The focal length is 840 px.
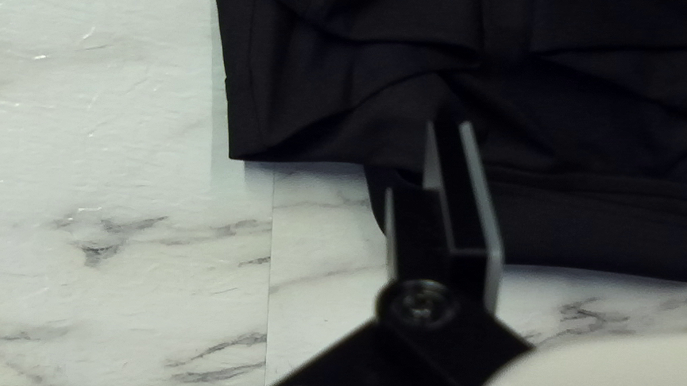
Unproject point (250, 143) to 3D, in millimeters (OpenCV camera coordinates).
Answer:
(-40, -22, 363)

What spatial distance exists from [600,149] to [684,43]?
0.060 m

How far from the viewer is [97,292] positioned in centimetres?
38.4

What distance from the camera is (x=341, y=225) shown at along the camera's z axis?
393 mm

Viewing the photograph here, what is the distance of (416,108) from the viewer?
13.83 inches

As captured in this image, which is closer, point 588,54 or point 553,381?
point 553,381

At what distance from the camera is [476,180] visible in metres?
0.126

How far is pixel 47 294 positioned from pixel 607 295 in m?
0.267

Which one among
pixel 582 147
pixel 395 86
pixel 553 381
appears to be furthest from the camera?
pixel 582 147

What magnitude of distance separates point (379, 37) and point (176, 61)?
9.0 centimetres

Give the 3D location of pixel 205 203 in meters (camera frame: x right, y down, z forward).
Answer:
(-0.063, 0.005, 0.382)

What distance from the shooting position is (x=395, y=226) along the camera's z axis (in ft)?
0.428

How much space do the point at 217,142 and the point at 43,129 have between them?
7.5cm

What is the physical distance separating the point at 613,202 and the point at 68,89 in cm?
25.0

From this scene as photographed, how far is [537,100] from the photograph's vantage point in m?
0.378

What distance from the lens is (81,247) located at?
1.241ft

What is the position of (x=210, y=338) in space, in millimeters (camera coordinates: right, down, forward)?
(-62, 67, 395)

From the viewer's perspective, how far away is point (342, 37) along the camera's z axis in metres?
0.360

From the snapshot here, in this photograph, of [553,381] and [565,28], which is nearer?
[553,381]

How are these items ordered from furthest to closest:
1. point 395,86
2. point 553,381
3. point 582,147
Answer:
point 582,147 > point 395,86 > point 553,381

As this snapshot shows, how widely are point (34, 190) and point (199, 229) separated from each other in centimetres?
7.4

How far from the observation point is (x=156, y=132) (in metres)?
0.373
